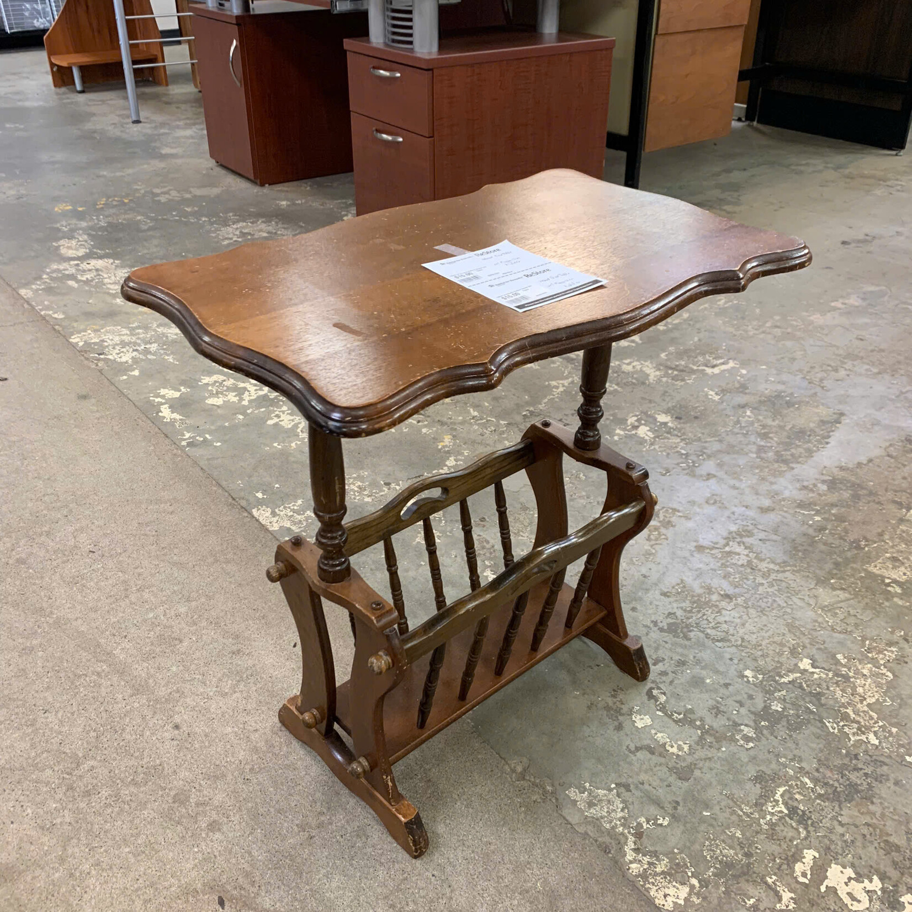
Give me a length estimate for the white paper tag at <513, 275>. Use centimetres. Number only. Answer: 20
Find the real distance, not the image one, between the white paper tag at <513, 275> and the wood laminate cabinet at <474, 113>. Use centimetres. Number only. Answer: 155
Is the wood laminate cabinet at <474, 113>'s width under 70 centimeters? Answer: yes
